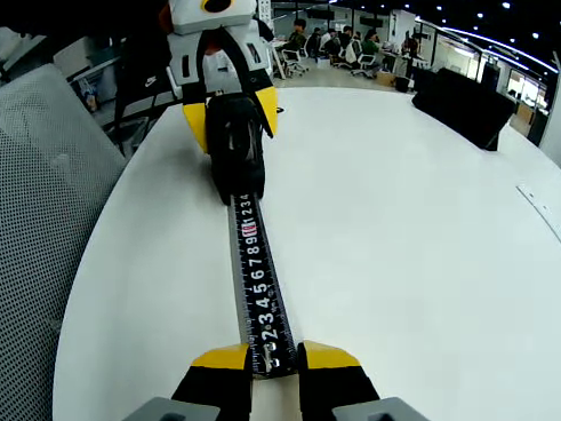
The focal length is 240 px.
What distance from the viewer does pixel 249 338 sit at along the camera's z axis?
0.110 metres

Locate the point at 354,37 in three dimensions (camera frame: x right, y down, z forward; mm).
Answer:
(1591, -3664, 3963)

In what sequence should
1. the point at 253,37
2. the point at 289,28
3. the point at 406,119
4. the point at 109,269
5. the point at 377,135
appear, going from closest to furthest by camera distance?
the point at 109,269 < the point at 253,37 < the point at 377,135 < the point at 406,119 < the point at 289,28

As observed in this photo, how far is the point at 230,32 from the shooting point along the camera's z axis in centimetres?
18.7

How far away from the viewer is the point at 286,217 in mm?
198

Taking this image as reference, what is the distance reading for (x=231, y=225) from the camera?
18.5cm

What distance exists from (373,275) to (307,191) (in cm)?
10.0

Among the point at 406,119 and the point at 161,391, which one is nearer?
the point at 161,391

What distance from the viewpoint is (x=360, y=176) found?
9.65 inches

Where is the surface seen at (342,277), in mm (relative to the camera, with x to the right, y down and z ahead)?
(42, 44, 155)

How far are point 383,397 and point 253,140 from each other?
7.86 inches

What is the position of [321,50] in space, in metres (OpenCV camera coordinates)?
(0.873, -3.277, 4.136)

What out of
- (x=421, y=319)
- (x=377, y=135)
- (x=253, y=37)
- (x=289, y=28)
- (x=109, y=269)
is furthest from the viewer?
(x=289, y=28)

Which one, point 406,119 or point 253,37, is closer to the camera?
point 253,37

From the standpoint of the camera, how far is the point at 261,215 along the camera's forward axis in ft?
0.600

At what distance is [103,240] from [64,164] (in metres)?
0.108

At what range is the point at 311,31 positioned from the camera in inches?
158.93

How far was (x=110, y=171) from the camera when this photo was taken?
262 millimetres

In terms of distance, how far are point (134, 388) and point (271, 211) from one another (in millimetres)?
170

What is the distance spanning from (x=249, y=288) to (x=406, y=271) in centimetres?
11.2

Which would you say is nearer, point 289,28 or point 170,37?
point 170,37

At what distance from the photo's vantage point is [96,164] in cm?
23.8

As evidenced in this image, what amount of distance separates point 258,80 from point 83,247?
0.247 metres
